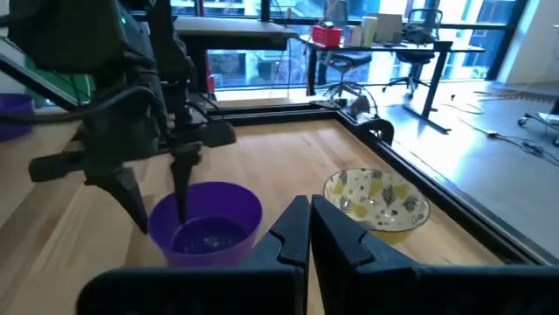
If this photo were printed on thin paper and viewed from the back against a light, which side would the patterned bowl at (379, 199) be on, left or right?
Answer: left
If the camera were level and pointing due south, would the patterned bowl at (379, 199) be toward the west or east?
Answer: west
